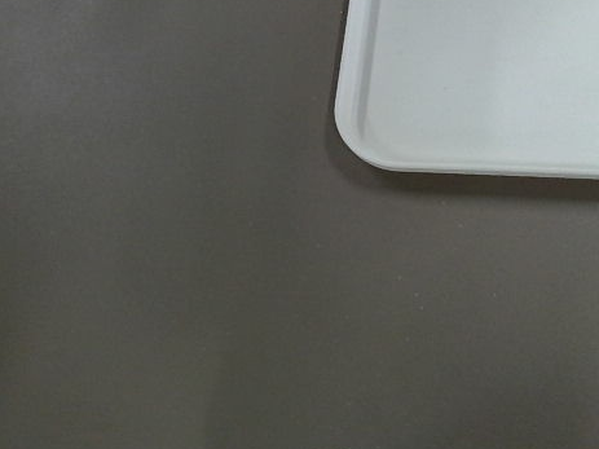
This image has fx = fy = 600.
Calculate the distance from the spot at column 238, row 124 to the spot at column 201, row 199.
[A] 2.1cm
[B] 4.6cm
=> [B]
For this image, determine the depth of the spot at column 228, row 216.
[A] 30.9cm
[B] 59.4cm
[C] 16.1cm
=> [A]
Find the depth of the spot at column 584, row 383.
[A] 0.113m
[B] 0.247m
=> [B]
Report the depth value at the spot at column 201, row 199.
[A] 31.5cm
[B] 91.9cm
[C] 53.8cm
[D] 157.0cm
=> [A]
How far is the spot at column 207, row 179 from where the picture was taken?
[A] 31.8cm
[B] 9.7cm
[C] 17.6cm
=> [A]
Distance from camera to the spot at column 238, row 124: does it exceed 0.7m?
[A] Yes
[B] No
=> [B]
